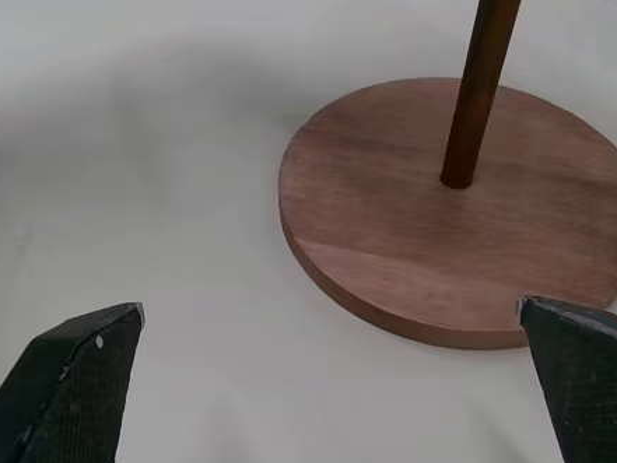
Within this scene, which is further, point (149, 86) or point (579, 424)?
point (149, 86)

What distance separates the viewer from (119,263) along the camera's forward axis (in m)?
0.205

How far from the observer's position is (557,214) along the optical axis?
0.689 feet

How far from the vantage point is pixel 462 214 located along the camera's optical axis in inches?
8.27

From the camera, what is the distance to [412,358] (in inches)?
7.05

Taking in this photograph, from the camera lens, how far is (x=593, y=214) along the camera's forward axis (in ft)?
0.691

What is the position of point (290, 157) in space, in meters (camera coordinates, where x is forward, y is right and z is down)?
(0.230, -0.008, -0.030)

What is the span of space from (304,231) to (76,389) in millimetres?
140

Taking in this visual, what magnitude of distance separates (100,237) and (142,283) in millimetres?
31

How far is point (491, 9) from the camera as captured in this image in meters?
0.175

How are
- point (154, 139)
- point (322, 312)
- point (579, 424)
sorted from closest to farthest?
1. point (579, 424)
2. point (322, 312)
3. point (154, 139)

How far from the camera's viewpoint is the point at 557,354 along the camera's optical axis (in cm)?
9.1

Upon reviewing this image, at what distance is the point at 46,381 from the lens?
0.211ft

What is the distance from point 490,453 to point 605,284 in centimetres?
7.6

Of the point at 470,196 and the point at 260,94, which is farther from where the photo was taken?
the point at 260,94

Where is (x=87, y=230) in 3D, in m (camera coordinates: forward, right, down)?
(0.217, -0.089, -0.001)

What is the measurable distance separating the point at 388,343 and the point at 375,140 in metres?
0.093

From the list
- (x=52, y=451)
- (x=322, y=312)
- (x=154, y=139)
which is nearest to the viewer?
(x=52, y=451)

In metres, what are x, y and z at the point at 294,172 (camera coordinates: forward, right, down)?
(0.224, -0.006, -0.024)

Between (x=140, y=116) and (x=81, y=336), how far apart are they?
20.7 cm

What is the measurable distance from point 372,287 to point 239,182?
0.079 metres

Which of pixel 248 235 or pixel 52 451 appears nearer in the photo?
pixel 52 451

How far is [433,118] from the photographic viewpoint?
247mm
